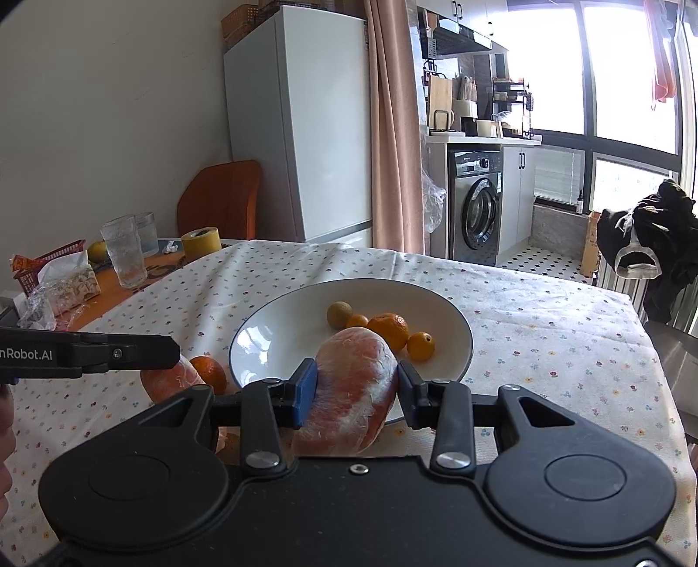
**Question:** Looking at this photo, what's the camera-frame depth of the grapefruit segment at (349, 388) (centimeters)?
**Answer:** The camera is 12.2 centimeters from the grapefruit segment at (349, 388).

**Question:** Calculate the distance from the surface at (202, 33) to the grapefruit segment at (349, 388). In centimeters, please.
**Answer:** It's about 165.4 centimeters.

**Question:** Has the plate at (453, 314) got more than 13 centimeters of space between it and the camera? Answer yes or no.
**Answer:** yes

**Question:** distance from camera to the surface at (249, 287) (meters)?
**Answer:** The camera is 0.460 meters from the surface at (249, 287).

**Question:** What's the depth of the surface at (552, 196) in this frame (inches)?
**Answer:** That's 91.9 inches.

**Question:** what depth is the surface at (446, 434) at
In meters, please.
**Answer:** Roughly 0.066 meters.

